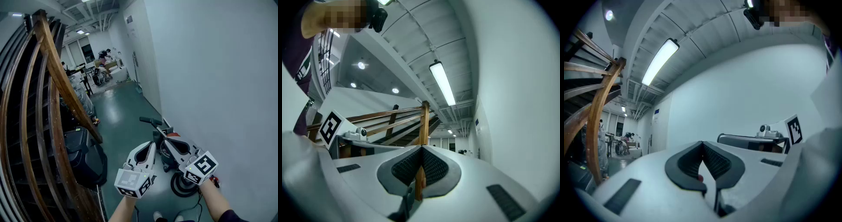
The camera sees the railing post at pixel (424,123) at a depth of 157cm.
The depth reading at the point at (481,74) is 72cm.
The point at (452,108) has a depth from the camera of 199cm.
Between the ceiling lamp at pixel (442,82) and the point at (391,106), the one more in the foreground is the ceiling lamp at pixel (442,82).
